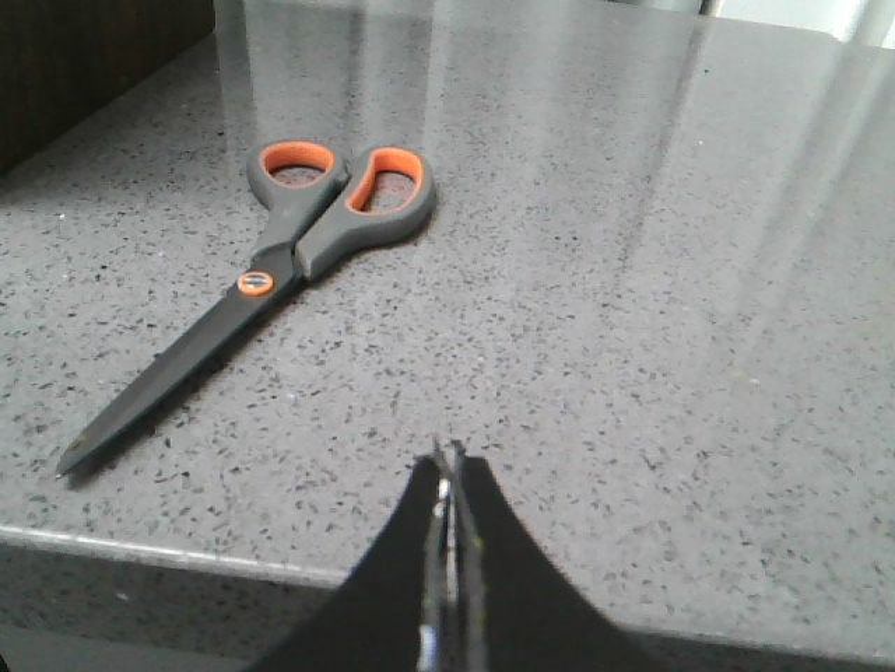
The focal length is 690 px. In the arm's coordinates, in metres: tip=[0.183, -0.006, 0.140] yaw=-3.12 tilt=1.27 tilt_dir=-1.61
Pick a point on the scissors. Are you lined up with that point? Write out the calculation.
Scissors: at (292, 252)
Spot straight below the gripper: (424, 646)
Error right in the picture ≈ -0.050 m
Error up in the picture ≈ 0.138 m
Picture right, in the arm's axes = (cos(yaw), sin(yaw)) = (cos(-3.12), sin(-3.12)) = (-1.000, -0.022)
Picture up, in the arm's axes = (-sin(yaw), cos(yaw)) = (0.022, -1.000)
Move = error right · picture right + error up · picture up = -0.050 · (-1.000, -0.022) + 0.138 · (0.022, -1.000) = (0.053, -0.137) m
Goal = tip + move = (0.183, -0.006) + (0.053, -0.137) = (0.236, -0.143) m
Distance to move = √(0.053² + (-0.137)²) = 0.147 m
Lined up (within 0.02 m)? 0.147 ≥ 0.02, so no
